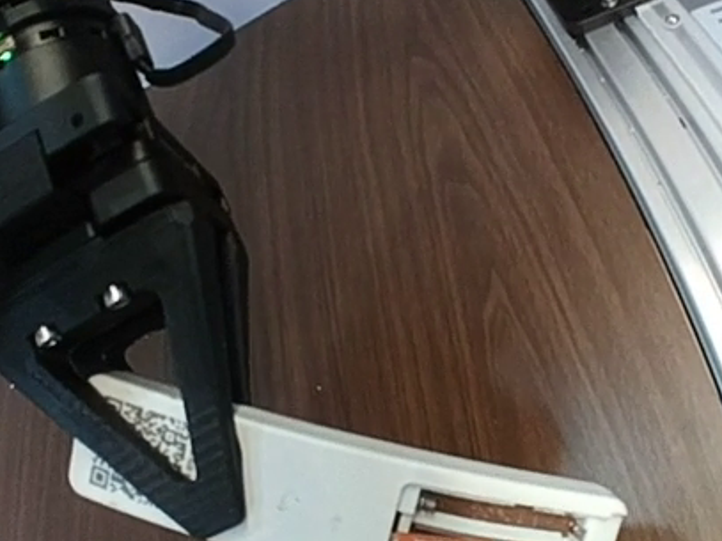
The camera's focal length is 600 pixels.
[request] What's the range from the camera to the surface at (513,279) in metres?
[reply] Around 0.302 m
[request] I want the one farther from the camera, the surface at (279,15) or the surface at (582,405).
[reply] The surface at (279,15)
[request] depth check: the surface at (573,348) beyond the surface at (224,259)? (yes/no)
[reply] Yes
[request] Which would the camera see as farther away: the surface at (378,456) or the surface at (710,313)?
[reply] The surface at (710,313)
